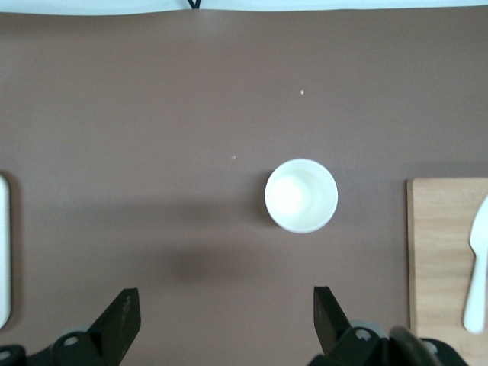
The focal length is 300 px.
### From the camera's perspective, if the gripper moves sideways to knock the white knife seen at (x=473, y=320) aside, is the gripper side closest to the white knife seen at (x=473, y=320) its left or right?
right

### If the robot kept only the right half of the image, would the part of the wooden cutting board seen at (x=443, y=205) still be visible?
yes

